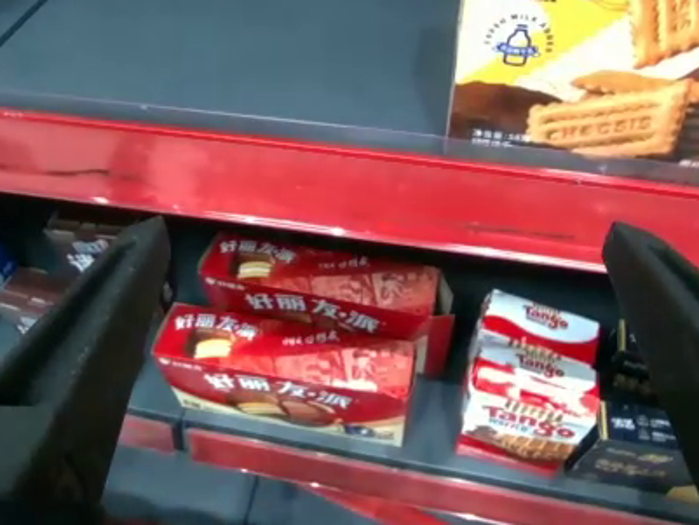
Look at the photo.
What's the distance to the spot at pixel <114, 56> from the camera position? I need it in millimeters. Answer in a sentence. The camera's distance to the spot at pixel <114, 56> comes out to 279 mm.
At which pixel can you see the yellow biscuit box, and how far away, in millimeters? <658, 44>, 175 mm
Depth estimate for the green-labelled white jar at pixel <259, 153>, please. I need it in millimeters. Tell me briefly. I can't spot any green-labelled white jar.
